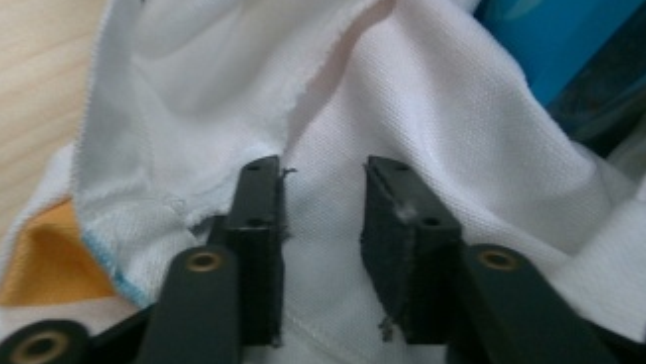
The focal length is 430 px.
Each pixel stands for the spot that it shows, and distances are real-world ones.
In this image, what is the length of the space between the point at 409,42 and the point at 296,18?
0.097 ft

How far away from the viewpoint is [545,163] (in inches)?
3.72

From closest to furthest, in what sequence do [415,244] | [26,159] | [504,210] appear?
[415,244]
[504,210]
[26,159]

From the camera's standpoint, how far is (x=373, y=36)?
10.4 centimetres

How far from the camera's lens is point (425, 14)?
0.325 ft

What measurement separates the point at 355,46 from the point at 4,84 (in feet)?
0.410

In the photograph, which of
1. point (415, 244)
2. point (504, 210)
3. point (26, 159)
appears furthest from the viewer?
point (26, 159)

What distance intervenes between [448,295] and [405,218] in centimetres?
1.5

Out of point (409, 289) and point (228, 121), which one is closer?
point (409, 289)

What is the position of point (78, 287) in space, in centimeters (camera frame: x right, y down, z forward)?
(-4.9, 2.1, 8.3)

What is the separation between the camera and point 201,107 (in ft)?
0.393

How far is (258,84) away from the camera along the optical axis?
11.2 cm

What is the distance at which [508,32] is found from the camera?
9.9 cm

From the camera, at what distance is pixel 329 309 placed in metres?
0.099

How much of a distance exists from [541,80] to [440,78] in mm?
20

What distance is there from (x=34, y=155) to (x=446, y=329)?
0.426 feet

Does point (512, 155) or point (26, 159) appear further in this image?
point (26, 159)

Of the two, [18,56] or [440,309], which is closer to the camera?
[440,309]

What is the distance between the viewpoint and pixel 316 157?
0.112 m

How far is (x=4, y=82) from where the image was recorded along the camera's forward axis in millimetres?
141

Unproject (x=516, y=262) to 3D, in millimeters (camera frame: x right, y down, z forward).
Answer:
(30, 13, 71)

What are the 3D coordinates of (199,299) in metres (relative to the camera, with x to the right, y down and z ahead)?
(-0.018, 0.017, 0.060)
